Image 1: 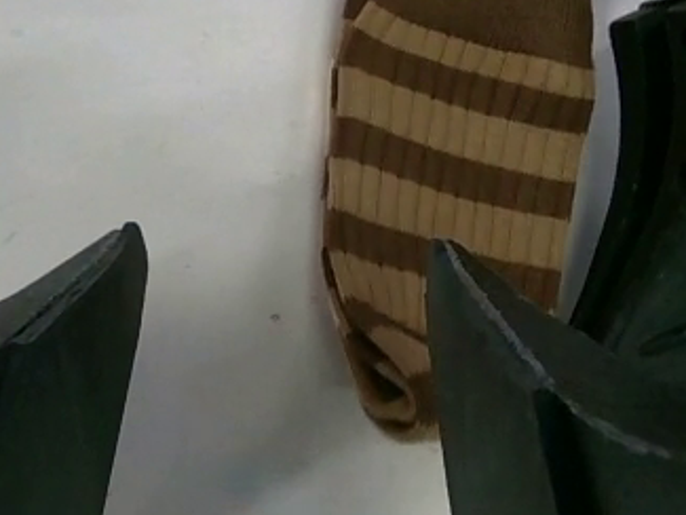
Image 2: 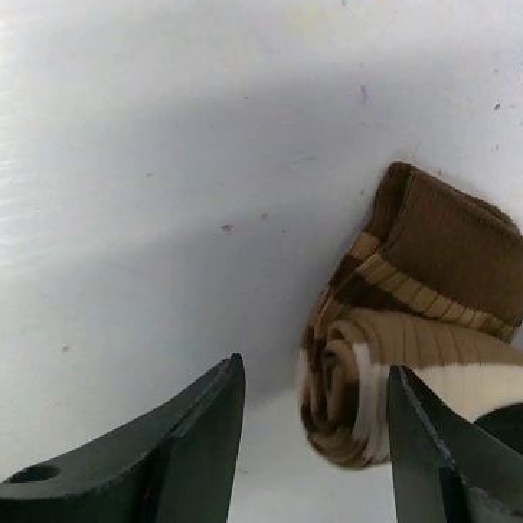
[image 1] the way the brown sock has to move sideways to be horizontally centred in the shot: left.
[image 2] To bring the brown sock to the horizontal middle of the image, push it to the left.
